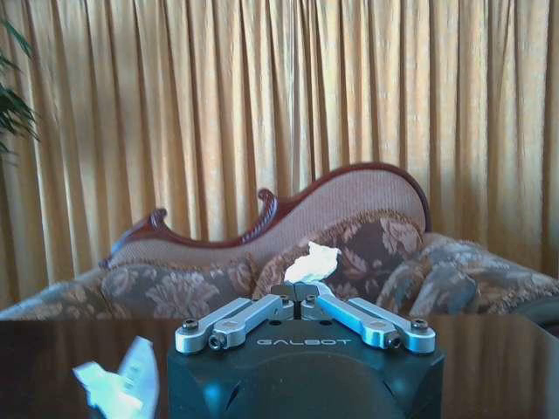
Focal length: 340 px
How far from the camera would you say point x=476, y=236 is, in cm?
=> 217.6 centimeters
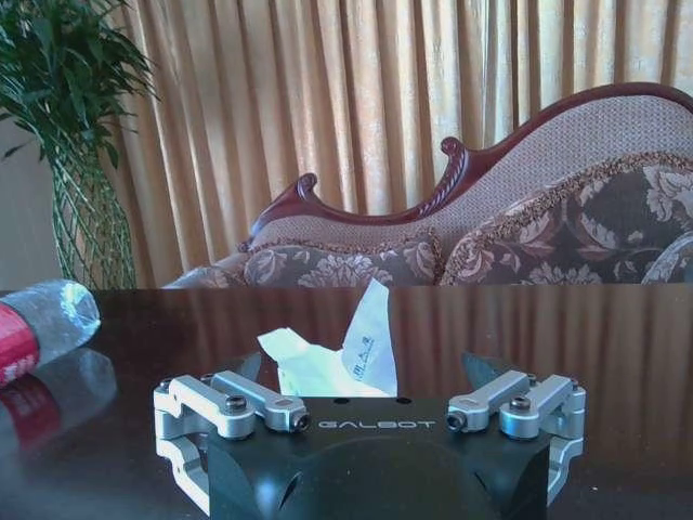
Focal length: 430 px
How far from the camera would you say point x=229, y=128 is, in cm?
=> 230.3 centimeters
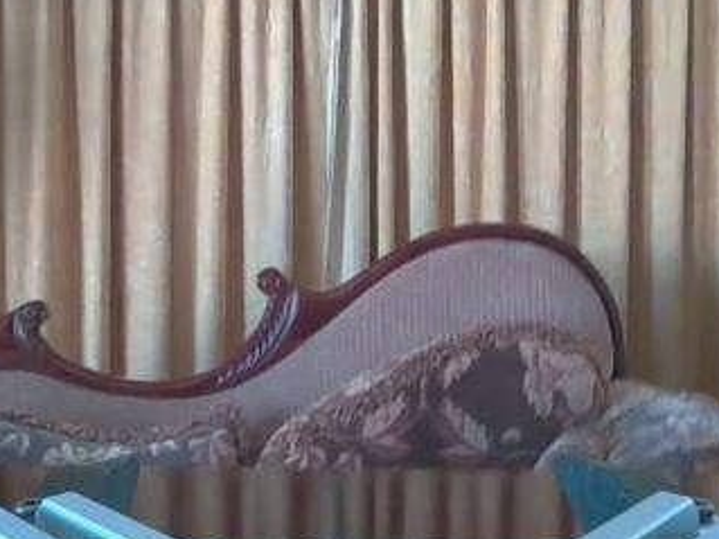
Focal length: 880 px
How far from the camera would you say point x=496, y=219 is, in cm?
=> 262.8 centimeters
